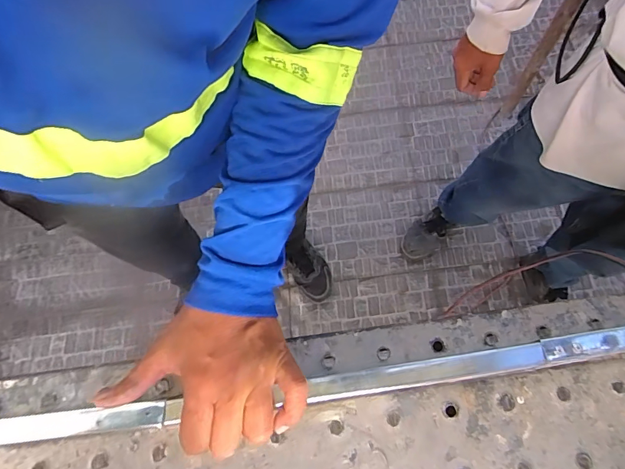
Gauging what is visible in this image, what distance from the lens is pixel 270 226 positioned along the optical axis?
0.347 metres

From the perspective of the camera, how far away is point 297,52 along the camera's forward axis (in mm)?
299

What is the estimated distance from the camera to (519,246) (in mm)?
1271

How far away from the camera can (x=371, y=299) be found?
126.7 centimetres

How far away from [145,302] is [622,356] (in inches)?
49.36

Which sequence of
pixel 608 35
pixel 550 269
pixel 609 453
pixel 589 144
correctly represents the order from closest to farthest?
pixel 609 453, pixel 608 35, pixel 589 144, pixel 550 269

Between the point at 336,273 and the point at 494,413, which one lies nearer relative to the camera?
the point at 494,413

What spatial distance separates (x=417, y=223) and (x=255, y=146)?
40.81 inches

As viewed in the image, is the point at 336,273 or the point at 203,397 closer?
the point at 203,397

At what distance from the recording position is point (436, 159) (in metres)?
1.403

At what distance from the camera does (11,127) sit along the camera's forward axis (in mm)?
248

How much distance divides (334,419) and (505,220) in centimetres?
115.5

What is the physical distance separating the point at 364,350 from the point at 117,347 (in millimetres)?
1101

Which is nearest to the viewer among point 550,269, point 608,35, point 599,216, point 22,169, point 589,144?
point 22,169

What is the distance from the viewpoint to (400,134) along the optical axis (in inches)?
56.92

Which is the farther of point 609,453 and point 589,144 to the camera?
point 589,144

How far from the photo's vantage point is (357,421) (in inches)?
14.08

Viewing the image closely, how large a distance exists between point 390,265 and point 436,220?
8.17 inches

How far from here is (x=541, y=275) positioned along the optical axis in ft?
3.623

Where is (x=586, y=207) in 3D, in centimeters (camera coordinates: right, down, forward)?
(53.8, -5.3, 73.0)

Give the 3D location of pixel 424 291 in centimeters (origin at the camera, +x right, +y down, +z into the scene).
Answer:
(36.1, 17.6, 126.2)

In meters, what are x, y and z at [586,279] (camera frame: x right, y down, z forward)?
(0.873, 0.142, 1.205)

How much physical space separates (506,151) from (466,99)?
926 millimetres
